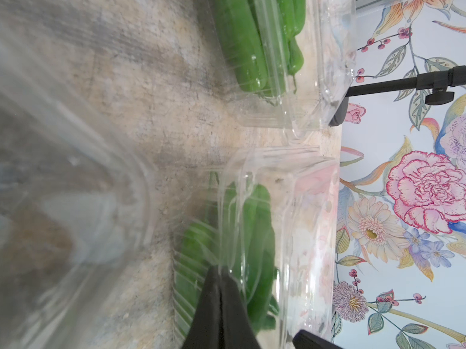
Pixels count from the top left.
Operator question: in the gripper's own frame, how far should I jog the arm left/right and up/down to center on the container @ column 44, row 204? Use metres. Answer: The gripper should go 0.073 metres to the left and 0.036 metres up.
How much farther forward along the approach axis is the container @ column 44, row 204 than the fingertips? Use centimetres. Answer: Around 0.5 centimetres to go.
